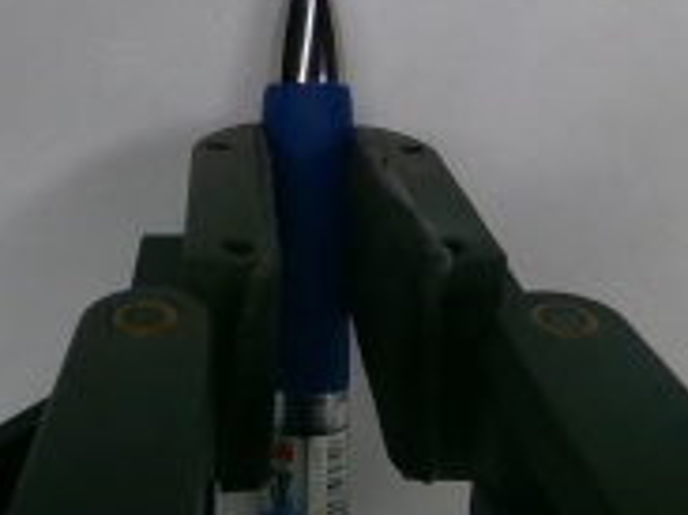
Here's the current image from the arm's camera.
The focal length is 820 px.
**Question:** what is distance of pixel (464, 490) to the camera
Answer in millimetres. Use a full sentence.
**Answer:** The z-distance from the camera to pixel (464, 490) is 119 mm.

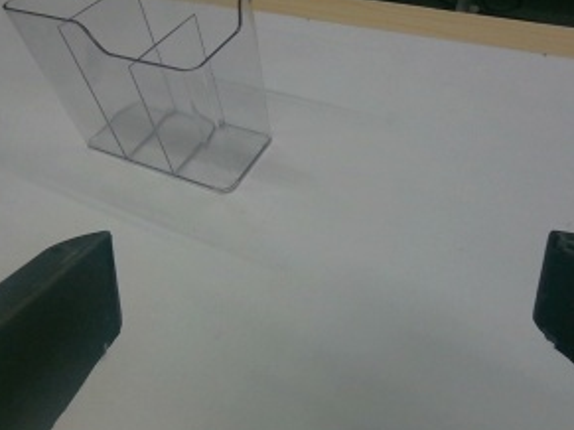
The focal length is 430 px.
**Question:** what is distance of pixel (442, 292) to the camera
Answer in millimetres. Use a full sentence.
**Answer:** The z-distance from the camera to pixel (442, 292) is 209 mm.

